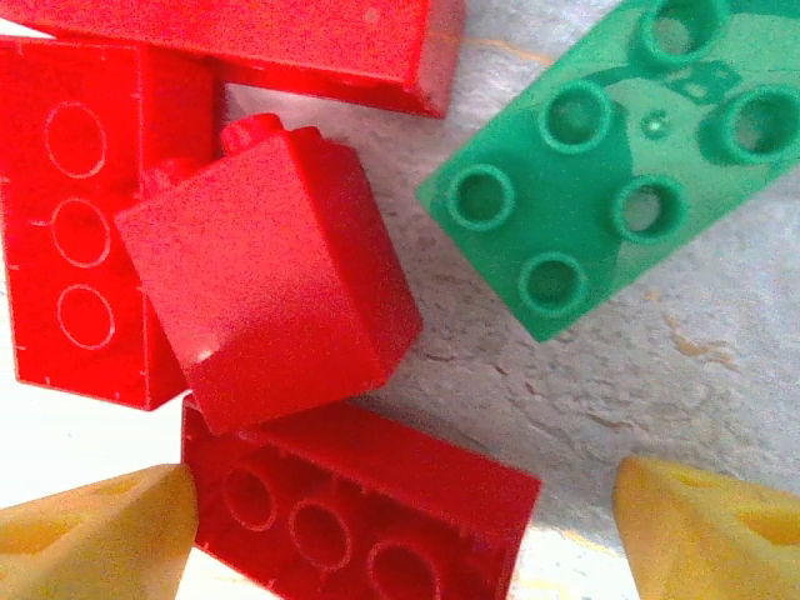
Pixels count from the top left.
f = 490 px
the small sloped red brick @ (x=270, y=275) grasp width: 4.1 cm
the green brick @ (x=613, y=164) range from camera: 6.8 cm
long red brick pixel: (x=364, y=513)
